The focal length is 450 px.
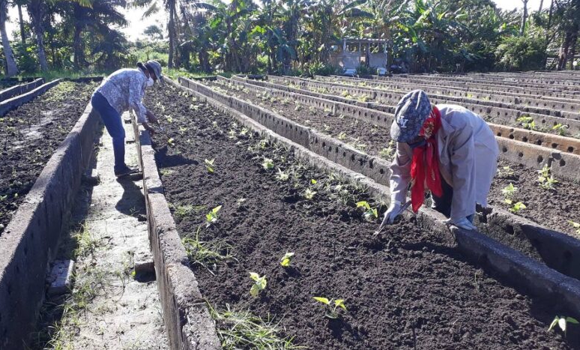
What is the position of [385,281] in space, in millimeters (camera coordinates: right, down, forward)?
(593, 660, 2819)

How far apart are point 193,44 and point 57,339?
28.4m

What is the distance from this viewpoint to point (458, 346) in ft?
7.39

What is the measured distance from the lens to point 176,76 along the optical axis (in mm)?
24245

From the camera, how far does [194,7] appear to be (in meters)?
28.5

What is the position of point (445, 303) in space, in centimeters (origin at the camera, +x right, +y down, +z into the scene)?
(89, 73, 260)

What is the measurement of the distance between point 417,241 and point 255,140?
3.85 metres

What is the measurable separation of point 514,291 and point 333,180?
7.25ft

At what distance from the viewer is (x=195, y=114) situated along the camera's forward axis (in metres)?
9.52

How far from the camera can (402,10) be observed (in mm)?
26351

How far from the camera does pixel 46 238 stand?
392 centimetres

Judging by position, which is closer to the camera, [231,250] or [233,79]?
[231,250]

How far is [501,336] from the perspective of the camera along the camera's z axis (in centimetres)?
232

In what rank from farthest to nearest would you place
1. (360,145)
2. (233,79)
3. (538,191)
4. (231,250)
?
(233,79) > (360,145) > (538,191) > (231,250)

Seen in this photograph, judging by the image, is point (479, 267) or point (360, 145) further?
point (360, 145)

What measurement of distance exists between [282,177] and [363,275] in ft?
6.82

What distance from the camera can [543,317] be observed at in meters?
2.47

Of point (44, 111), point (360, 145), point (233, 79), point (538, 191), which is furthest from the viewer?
point (233, 79)

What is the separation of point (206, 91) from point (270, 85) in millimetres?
2983

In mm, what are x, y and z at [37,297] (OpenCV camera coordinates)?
(-1856, 904, 3344)

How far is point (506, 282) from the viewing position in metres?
2.81

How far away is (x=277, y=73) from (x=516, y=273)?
23999 millimetres

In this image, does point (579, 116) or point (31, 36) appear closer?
point (579, 116)
